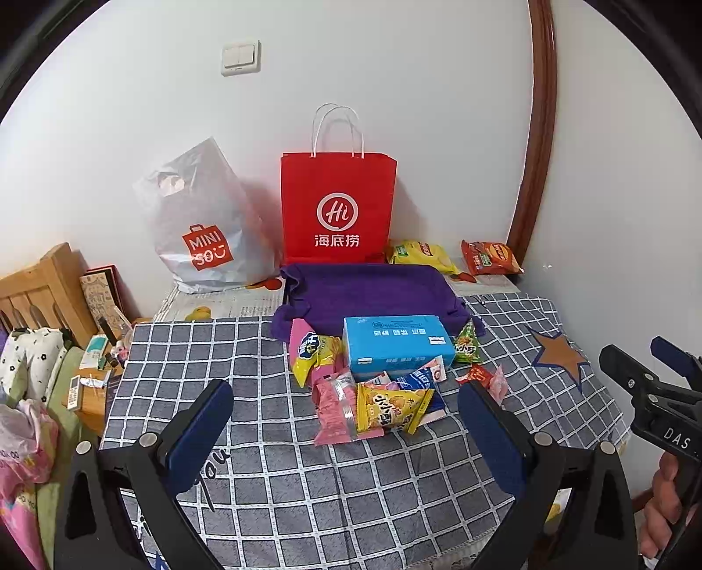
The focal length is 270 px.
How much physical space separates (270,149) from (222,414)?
594mm

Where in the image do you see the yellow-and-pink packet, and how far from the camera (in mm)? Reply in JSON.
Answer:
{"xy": [313, 351], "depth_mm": 345}

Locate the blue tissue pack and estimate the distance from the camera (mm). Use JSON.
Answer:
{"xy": [398, 347], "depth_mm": 362}

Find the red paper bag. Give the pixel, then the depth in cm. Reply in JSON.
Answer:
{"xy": [338, 206], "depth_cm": 52.4}

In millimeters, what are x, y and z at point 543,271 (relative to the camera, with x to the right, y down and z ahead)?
(589, -99, 645)

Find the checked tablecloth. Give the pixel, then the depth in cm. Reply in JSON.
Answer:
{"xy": [197, 351], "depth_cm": 39.7}

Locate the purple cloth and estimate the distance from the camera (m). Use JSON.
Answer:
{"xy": [368, 289], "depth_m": 0.569}

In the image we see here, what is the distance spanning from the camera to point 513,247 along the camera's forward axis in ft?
2.417

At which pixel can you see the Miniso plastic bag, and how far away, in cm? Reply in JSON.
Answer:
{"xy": [204, 222], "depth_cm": 44.3}

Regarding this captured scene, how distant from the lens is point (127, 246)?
57.6cm

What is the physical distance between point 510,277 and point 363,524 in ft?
2.845

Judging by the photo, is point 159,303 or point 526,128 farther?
point 159,303

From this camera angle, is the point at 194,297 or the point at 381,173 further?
the point at 194,297

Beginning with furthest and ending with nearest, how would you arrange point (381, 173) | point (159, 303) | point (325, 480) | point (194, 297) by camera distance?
point (159, 303), point (194, 297), point (381, 173), point (325, 480)

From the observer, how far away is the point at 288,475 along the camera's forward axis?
0.836 ft

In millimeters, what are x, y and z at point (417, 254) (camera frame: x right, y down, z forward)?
(175, -122, 638)

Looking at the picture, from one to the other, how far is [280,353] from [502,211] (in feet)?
2.431

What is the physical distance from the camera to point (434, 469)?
0.267m

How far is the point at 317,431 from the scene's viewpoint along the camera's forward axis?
311 millimetres

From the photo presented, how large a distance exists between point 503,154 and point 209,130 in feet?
2.512

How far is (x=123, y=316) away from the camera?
581 millimetres

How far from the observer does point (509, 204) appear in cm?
68.0

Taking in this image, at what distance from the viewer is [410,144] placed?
1.818 feet
